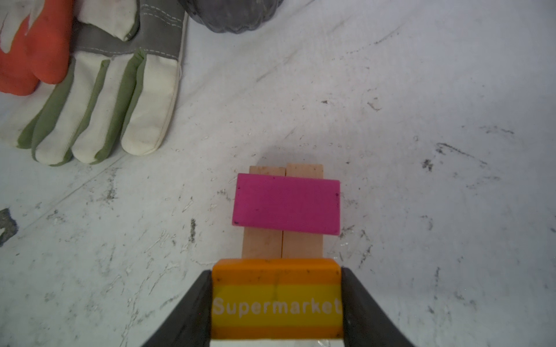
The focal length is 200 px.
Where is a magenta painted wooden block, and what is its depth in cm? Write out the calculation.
Location: (281, 203)
Opposite edges: (234, 200), (339, 208)
Size in the image = sqrt((339 - 234)^2 + (208 - 200)^2) = 105 px
True size: about 6.0 cm
Depth = focal length * true size / size in the image = 200 * 6.0 / 105 = 11.4 cm
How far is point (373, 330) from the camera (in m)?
0.062
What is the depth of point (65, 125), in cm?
15.6
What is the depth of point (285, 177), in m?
0.115
